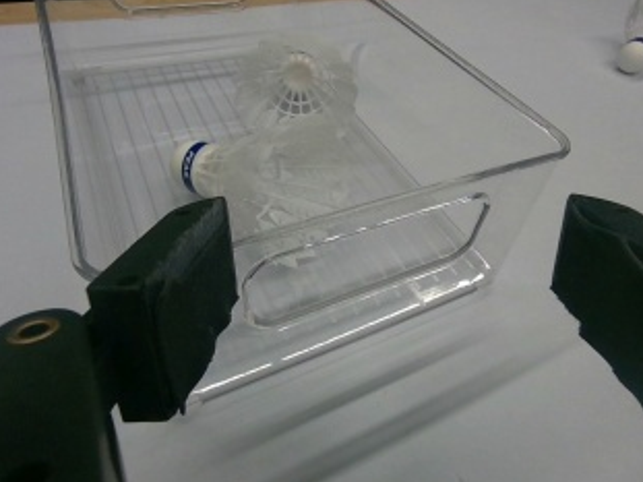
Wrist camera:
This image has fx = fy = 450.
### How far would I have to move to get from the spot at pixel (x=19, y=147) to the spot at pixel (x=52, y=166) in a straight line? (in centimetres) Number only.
2.6

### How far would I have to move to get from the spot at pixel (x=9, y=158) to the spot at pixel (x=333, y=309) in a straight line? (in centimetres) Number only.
18.9

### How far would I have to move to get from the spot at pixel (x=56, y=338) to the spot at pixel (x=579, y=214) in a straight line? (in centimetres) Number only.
9.5

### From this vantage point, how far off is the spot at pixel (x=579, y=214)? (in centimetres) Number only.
8.6

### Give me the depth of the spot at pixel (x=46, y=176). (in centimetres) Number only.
23.7

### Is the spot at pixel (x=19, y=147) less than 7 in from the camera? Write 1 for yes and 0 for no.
0

